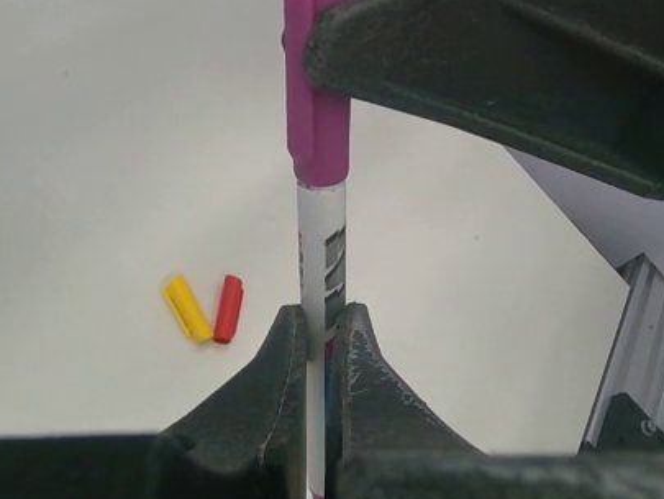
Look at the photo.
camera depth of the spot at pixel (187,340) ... 0.377 m
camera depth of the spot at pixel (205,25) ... 0.495 m
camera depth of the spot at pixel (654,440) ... 0.543 m
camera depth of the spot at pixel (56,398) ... 0.327 m
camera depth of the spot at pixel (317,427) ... 0.120 m
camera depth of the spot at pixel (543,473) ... 0.034 m
